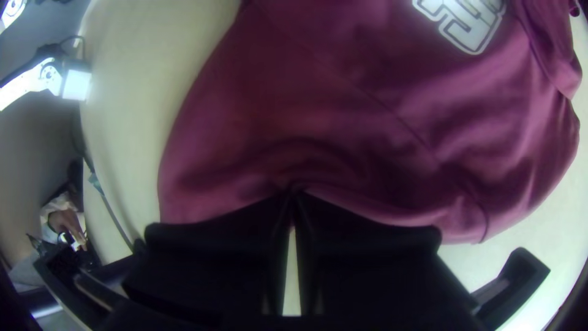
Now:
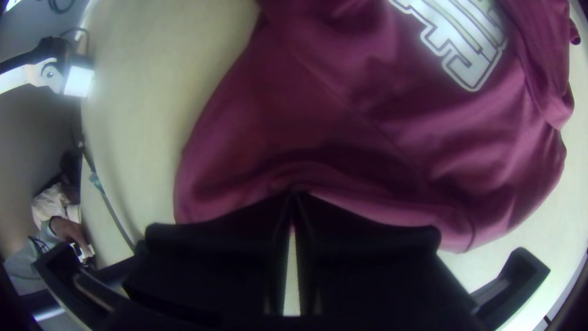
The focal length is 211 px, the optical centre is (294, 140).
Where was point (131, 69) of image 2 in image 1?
[124, 68]
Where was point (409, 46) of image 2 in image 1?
[401, 12]
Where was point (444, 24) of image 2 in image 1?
out of view
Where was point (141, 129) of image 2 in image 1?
[134, 125]
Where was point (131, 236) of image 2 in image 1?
[129, 236]
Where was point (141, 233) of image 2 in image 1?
[140, 233]
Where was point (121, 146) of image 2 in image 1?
[116, 145]
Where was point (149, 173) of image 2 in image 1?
[142, 169]
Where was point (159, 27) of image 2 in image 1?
[149, 24]
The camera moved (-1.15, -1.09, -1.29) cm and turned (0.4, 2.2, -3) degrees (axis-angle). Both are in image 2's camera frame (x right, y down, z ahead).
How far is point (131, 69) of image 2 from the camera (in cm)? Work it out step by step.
In image 1: (124, 68)
Lens distortion: too large to triangulate
Depth ≈ 18.6 cm
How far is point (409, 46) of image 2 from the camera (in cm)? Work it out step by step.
In image 1: (401, 12)
Lens distortion: too large to triangulate
Depth ≈ 10.9 cm
